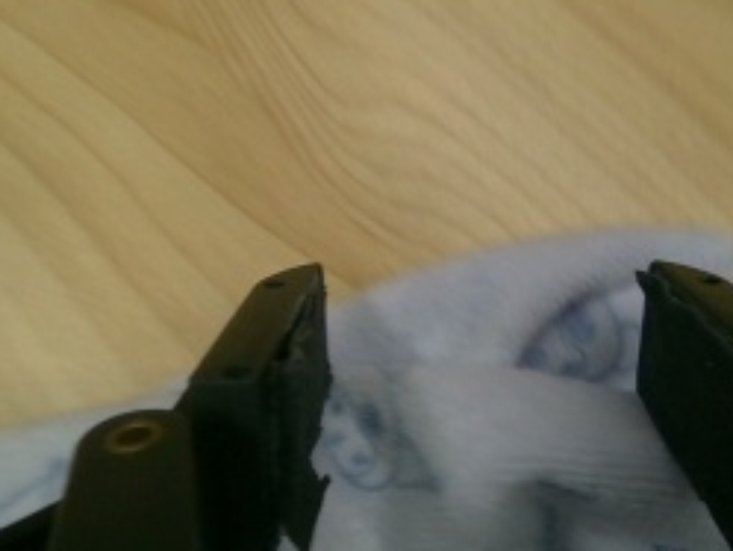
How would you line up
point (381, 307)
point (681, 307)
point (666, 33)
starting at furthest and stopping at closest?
point (666, 33), point (381, 307), point (681, 307)

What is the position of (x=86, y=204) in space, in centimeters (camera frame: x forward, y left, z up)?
(12.5, 5.2, 1.3)

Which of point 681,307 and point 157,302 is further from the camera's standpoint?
point 157,302

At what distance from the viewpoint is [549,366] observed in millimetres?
97

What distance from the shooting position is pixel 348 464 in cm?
9.5

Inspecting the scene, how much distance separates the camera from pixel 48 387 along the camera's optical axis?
0.12 meters

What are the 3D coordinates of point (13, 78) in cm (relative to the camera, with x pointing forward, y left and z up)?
(13.3, 7.0, 3.9)

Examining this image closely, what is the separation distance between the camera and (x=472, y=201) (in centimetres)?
12.0

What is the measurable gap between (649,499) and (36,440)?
0.10 m

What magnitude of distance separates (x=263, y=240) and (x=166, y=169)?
0.02 metres

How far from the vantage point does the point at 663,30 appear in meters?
0.13

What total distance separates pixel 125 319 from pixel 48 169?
1.35 inches

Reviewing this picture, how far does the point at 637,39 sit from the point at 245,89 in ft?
0.27

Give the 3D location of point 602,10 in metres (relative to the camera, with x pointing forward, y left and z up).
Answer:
(0.129, -0.050, 0.056)

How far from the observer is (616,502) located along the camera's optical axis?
87 mm

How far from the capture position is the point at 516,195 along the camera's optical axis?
0.393 ft

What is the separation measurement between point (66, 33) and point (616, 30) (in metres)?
0.11

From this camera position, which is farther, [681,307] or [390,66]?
[390,66]

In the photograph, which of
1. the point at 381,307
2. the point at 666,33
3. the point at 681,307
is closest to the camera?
the point at 681,307

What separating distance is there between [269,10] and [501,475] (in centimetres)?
10.2

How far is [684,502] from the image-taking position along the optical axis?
0.278 feet

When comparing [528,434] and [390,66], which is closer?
[528,434]

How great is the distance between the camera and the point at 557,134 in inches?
4.83
